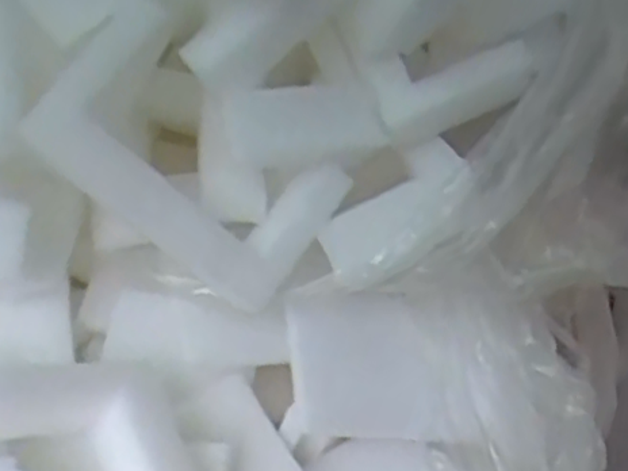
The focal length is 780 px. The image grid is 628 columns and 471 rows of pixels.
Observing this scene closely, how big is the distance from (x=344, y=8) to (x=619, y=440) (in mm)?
964

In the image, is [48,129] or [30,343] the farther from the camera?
[30,343]

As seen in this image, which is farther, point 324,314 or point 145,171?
point 324,314

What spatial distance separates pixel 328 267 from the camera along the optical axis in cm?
50.7

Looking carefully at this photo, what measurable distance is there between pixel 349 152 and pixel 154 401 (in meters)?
0.198

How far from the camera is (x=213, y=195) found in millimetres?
534

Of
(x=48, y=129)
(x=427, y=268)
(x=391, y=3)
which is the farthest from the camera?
(x=391, y=3)

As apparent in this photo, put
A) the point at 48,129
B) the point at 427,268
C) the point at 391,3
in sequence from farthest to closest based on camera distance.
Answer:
the point at 391,3 → the point at 427,268 → the point at 48,129

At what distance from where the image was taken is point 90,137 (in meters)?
0.447

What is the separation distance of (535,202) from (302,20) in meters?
0.201

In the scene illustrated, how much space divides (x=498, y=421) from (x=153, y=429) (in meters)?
0.228

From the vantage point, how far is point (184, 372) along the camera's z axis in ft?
1.696

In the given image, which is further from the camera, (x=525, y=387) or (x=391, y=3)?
(x=391, y=3)

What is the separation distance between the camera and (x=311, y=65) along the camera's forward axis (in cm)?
56.7

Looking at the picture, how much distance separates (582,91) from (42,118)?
1.241 feet

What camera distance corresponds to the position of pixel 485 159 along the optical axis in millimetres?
468

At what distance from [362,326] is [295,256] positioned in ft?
0.218

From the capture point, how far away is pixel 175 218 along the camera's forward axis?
0.474 meters

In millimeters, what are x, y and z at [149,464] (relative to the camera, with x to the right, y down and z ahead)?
(-93, 130, 446)

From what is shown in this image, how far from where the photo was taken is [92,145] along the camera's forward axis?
450 millimetres

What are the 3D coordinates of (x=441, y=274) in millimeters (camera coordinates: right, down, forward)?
(84, 25, 506)

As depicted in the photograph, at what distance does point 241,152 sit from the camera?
0.513 metres

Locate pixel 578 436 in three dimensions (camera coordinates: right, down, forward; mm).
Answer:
(173, 131, 501)
